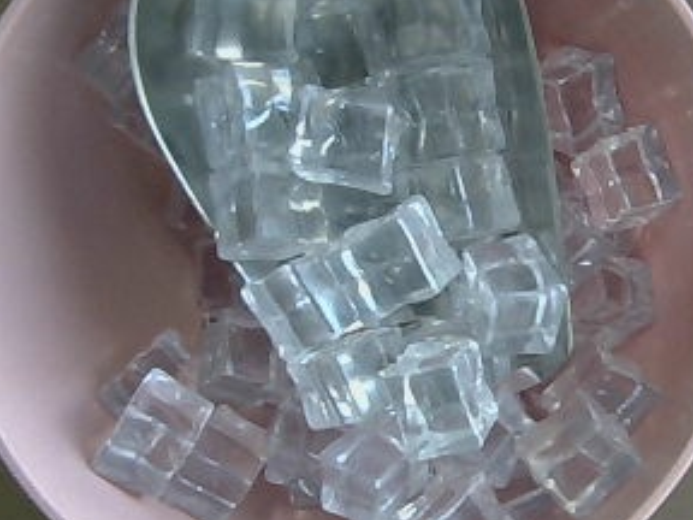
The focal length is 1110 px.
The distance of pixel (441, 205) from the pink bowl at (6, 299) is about 114mm.
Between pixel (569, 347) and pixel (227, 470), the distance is 100mm.
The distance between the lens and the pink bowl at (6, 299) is 299mm.
